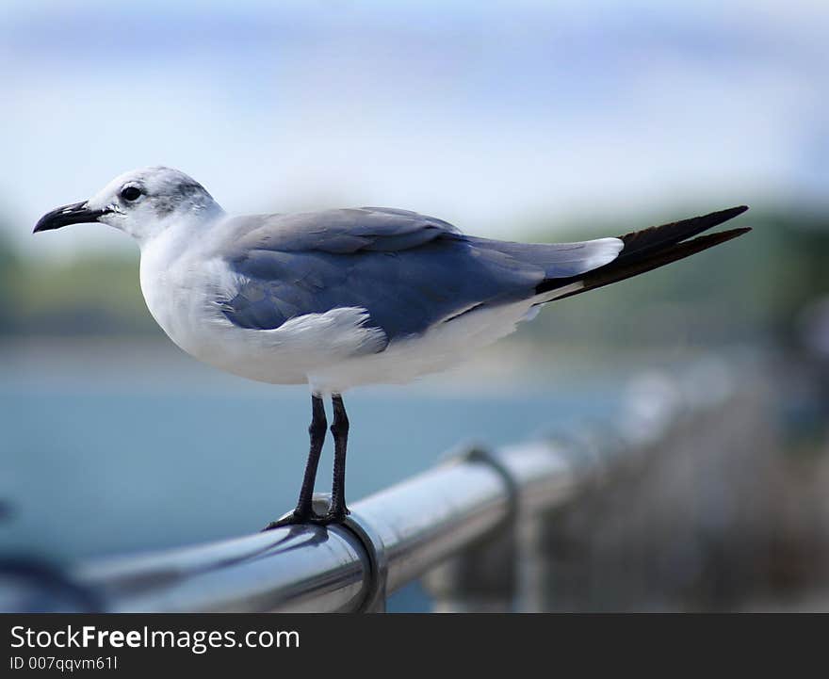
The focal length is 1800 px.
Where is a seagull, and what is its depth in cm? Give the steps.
Location: (345, 291)
Opposite edges: (34, 229), (740, 234)
Span in the image = √((740 - 34)² + (234 - 229)²) = 706 px
Actual span ≈ 39.0 cm
Depth = focal length × actual span / span in the image = 1800 × 39.0 / 706 = 99.4 cm
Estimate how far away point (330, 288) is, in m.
1.005
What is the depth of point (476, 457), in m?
1.401
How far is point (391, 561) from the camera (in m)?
1.041
